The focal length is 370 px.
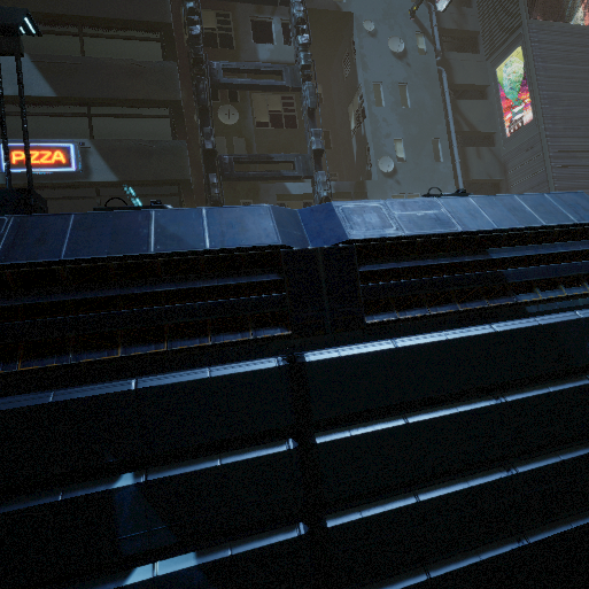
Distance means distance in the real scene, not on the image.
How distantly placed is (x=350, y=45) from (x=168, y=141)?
12948 millimetres

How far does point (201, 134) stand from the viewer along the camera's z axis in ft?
49.5

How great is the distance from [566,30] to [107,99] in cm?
2447

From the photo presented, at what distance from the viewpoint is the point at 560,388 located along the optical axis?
4883 millimetres

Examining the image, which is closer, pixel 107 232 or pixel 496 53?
pixel 107 232

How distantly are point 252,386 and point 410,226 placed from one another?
3278 mm

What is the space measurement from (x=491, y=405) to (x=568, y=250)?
10.0 feet

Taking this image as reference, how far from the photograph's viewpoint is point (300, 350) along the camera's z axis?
15.4 ft

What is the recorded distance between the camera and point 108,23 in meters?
14.3

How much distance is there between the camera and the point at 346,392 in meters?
4.30

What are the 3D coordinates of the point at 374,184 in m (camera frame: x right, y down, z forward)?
(4.16, -5.59, 18.71)

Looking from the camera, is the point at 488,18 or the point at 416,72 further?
the point at 488,18

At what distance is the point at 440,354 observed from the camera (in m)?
4.59

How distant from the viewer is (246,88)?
1627 centimetres

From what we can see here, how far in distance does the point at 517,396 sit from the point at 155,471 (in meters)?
4.59

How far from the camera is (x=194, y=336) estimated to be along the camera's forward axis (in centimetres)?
453

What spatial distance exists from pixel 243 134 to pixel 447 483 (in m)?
17.0

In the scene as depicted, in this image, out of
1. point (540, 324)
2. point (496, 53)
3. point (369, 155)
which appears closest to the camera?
point (540, 324)

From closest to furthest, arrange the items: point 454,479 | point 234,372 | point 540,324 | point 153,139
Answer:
point 234,372
point 454,479
point 540,324
point 153,139

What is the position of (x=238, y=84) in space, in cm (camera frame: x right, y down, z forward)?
(-228, -877, 1593)

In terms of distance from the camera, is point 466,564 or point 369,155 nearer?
point 466,564

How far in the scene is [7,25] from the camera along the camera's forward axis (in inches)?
278

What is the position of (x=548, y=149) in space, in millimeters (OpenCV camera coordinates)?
(13775, -7804, 19257)
